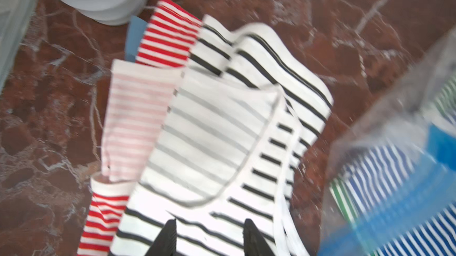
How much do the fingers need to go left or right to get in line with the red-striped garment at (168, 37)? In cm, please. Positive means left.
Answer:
+4.4
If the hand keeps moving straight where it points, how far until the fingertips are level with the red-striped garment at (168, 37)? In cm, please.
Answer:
15.1
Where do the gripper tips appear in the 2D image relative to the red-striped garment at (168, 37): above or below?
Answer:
below
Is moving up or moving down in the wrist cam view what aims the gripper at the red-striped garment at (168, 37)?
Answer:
up
